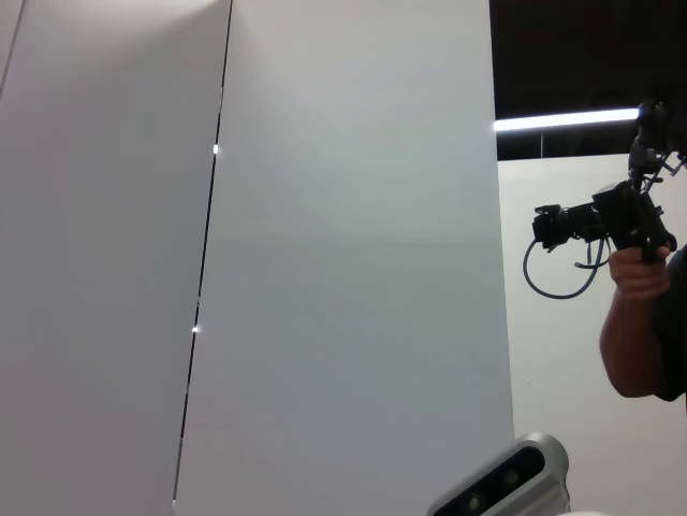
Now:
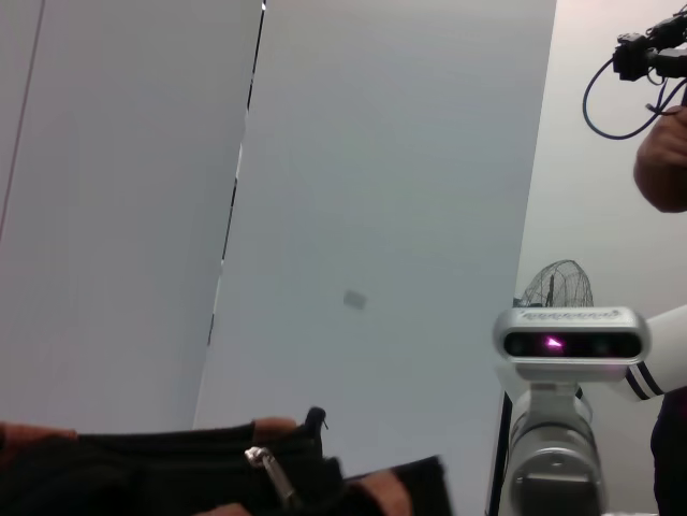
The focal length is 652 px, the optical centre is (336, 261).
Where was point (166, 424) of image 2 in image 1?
out of view
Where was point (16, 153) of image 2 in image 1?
out of view
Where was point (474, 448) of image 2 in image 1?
out of view
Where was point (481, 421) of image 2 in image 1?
out of view
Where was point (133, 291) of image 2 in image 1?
out of view
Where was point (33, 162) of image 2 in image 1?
out of view
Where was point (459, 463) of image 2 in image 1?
out of view
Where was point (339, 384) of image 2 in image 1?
out of view
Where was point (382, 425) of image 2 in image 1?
out of view
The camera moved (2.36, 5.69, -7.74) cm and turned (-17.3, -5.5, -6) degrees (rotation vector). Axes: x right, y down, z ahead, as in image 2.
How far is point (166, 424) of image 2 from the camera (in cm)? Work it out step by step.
Match in image 1: out of view, so can't triangulate
Depth by eye: about 84.3 cm
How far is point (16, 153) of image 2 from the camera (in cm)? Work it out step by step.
Match in image 1: out of view, so can't triangulate
Depth by eye: about 54.7 cm
